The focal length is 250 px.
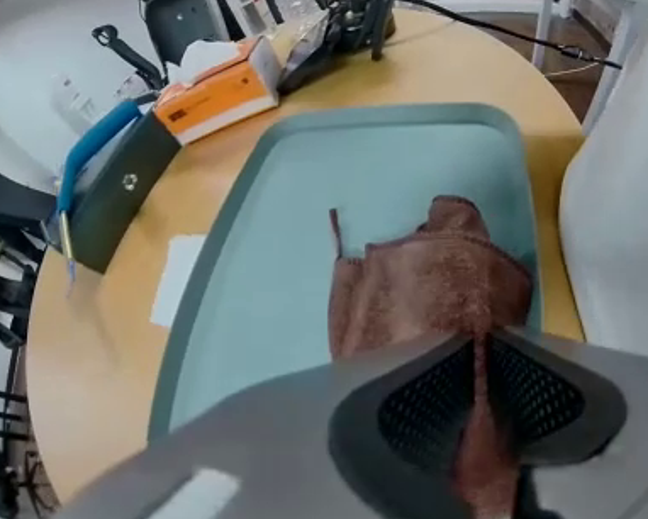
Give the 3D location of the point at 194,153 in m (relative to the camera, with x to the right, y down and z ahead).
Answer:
(-0.179, -0.133, 0.319)

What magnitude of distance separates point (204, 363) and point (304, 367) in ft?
0.27

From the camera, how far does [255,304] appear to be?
190mm

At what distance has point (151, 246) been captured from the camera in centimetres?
27.6

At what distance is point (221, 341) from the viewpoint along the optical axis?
0.19 m

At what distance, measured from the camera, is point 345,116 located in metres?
0.21

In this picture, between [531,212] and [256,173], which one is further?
[256,173]

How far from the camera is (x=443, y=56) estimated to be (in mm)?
217

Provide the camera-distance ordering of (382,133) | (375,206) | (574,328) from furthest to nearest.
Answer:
(382,133) → (375,206) → (574,328)

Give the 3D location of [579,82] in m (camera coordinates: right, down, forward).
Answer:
(1.382, -0.945, 0.743)

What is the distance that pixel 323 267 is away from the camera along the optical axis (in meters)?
0.18

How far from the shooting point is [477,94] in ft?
0.59

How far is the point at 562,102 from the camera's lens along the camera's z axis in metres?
0.14

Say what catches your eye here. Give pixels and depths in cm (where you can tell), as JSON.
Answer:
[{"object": "cloth", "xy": [433, 284]}, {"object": "tray", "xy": [333, 190], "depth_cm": 19.9}]

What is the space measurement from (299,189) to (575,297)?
8.38 inches

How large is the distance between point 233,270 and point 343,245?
9.4 centimetres

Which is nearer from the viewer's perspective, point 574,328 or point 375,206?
point 574,328

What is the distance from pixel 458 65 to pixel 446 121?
108mm
